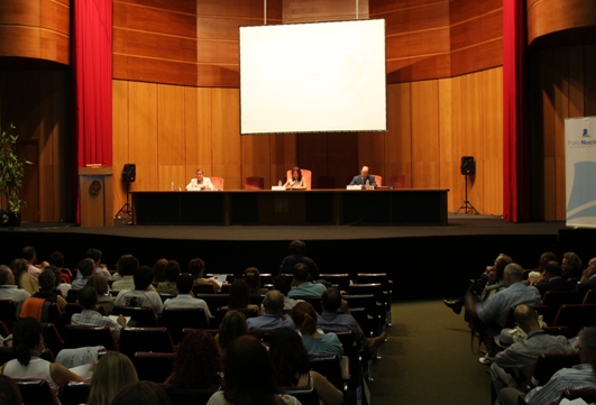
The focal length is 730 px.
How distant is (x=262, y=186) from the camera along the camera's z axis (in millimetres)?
13778

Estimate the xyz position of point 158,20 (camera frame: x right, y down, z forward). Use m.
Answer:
(-2.77, -3.62, 14.52)

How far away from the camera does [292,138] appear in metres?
15.3

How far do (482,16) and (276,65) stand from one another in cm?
389

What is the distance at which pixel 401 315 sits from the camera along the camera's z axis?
323 inches

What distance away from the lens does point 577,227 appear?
34.0ft

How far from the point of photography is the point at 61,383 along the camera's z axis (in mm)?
3415

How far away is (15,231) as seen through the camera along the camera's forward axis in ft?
35.6

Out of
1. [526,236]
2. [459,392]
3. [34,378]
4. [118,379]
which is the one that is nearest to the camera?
[118,379]

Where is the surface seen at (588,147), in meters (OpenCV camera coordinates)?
(3.99, -0.75, 10.12)

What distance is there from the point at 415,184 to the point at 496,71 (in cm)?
276

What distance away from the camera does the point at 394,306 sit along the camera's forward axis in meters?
8.81

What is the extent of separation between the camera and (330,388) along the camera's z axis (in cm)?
333

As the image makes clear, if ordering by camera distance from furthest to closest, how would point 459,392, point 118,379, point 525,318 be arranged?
point 459,392, point 525,318, point 118,379

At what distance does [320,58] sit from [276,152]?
7.96ft

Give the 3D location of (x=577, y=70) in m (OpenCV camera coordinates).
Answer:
(4.55, -2.16, 12.02)

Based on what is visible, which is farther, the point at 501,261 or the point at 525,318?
the point at 501,261

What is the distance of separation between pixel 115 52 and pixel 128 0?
106cm

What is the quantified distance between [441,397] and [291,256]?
9.40ft

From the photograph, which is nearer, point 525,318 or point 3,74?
point 525,318

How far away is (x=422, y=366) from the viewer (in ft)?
19.4

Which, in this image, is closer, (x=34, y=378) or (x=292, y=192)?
(x=34, y=378)

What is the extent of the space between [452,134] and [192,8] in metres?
5.88
